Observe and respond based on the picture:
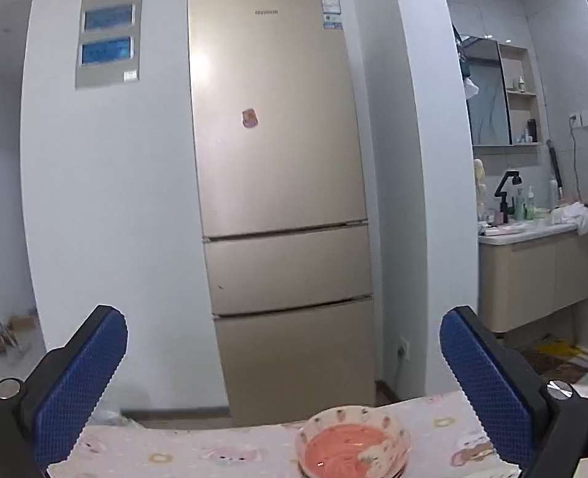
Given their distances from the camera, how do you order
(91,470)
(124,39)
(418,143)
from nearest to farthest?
(91,470), (418,143), (124,39)

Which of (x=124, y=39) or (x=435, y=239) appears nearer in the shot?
(x=435, y=239)

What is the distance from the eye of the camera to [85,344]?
85 millimetres

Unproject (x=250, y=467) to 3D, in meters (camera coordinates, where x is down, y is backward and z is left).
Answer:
(0.312, -0.442, 0.056)

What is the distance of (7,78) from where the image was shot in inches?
101.99

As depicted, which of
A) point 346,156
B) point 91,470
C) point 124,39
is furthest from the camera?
point 124,39

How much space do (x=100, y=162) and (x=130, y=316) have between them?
28.17 inches

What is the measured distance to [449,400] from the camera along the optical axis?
54.5 centimetres

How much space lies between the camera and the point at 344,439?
40.7 cm

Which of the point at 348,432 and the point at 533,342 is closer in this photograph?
the point at 348,432

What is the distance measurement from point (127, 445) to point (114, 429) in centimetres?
5.5

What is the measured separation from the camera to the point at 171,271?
1.619 meters

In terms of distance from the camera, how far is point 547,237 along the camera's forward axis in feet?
4.624

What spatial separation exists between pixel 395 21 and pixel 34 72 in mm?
1685

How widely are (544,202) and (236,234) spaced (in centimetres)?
181.1

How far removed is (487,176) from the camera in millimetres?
1789

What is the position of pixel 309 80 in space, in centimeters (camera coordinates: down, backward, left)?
(-49.9, -111.3, -5.2)

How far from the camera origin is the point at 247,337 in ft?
3.829

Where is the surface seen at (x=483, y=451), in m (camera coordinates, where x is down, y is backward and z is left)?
(0.292, -0.400, -0.252)

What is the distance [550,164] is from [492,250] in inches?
38.86

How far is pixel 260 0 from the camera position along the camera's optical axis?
3.459ft

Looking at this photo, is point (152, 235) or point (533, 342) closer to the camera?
point (152, 235)

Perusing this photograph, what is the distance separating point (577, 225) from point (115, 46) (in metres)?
2.355
